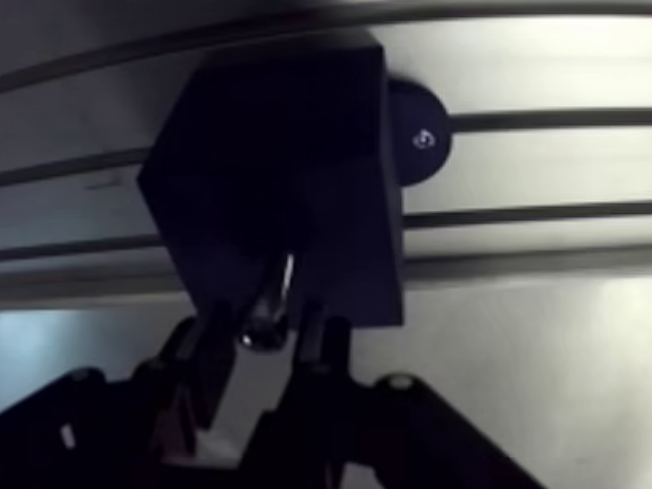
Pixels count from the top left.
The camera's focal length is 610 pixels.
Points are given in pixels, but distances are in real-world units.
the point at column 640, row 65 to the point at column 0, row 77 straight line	27.0 cm
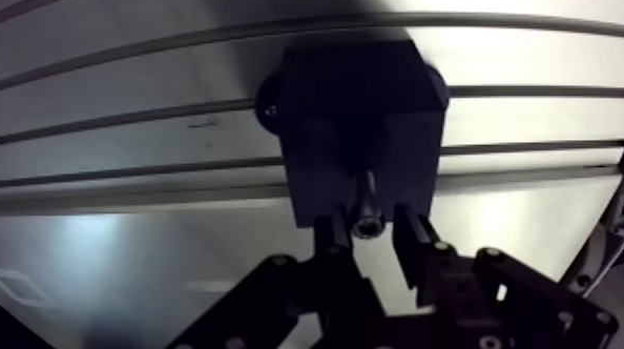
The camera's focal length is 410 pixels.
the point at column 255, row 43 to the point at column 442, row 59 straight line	11.0 cm
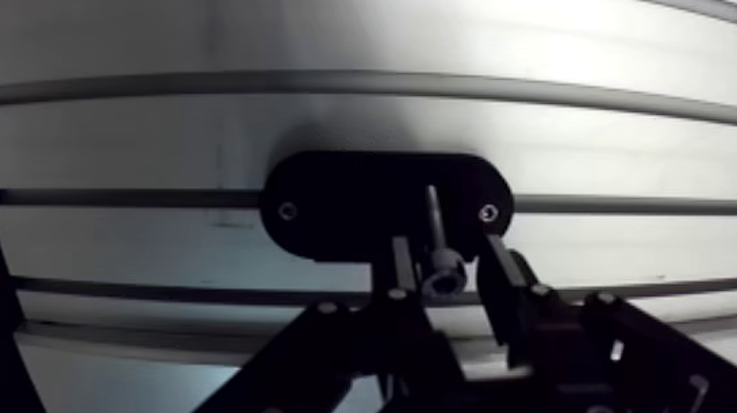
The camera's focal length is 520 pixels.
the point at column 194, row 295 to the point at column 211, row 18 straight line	12.9 cm
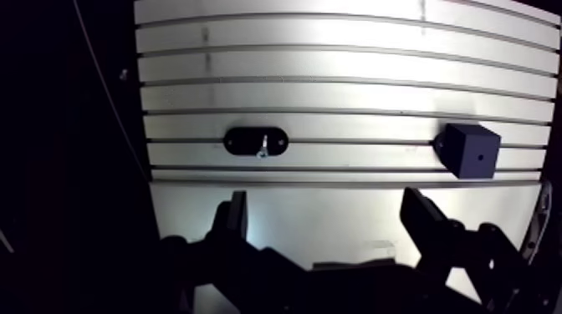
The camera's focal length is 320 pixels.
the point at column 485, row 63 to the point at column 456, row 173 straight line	20.5 cm
